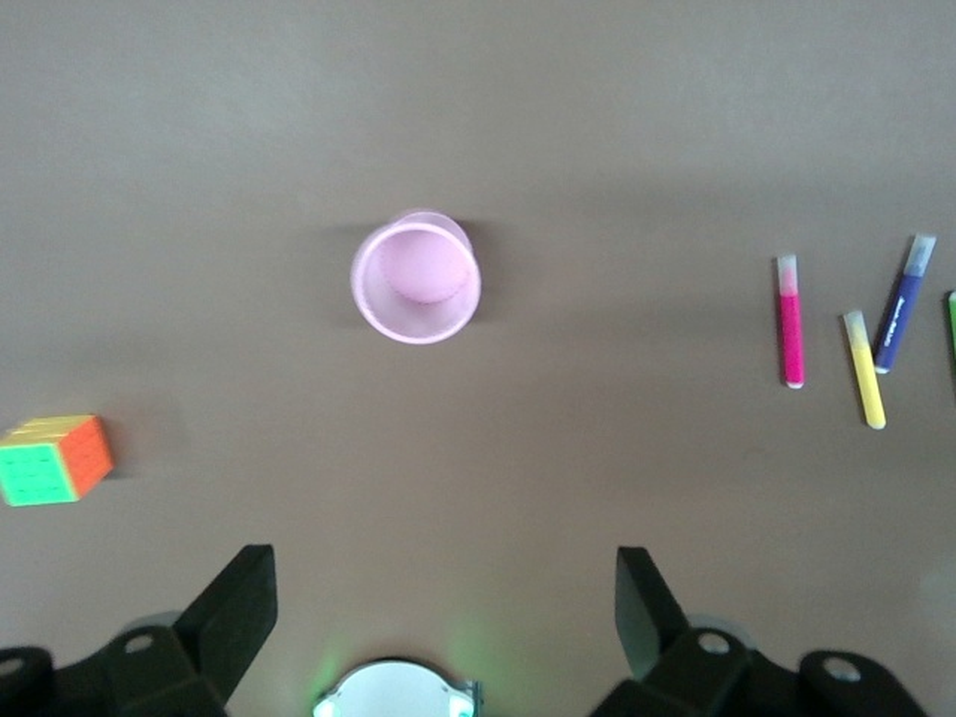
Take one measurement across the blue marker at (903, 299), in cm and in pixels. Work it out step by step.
Physical size ≈ 13.1 cm
Edges: (878, 373), (926, 234)
Apparent size = √((926 − 878)² + (373 − 234)²) = 147 px
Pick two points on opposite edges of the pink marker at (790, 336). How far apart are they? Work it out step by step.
Physical size ≈ 12.8 cm
Edges: (786, 256), (794, 387)
Apparent size = √((794 − 786)² + (387 − 256)²) = 131 px
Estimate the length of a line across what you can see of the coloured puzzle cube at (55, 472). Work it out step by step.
Physical size ≈ 8.0 cm
Edges: (51, 419), (58, 502)
Apparent size = √((58 − 51)² + (502 − 419)²) = 83 px
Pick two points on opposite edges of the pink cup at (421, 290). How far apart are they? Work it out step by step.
Physical size ≈ 9.2 cm
Edges: (388, 224), (445, 337)
Apparent size = √((445 − 388)² + (337 − 224)²) = 127 px
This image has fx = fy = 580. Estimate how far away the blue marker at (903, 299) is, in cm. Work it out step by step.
Distance = focal length × physical size ÷ apparent size = 580 × 13.1 ÷ 147 = 51.7 cm
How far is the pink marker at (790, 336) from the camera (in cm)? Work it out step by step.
Distance = focal length × physical size ÷ apparent size = 580 × 12.8 ÷ 131 = 56.7 cm
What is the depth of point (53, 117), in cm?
45.8
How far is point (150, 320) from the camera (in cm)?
52.0
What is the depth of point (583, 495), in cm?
60.1
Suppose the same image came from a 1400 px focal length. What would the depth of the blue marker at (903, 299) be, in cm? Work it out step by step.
Distance = focal length × physical size ÷ apparent size = 1400 × 13.1 ÷ 147 = 124.8 cm
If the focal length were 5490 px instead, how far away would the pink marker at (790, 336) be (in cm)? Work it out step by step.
Distance = focal length × physical size ÷ apparent size = 5490 × 12.8 ÷ 131 = 536.4 cm
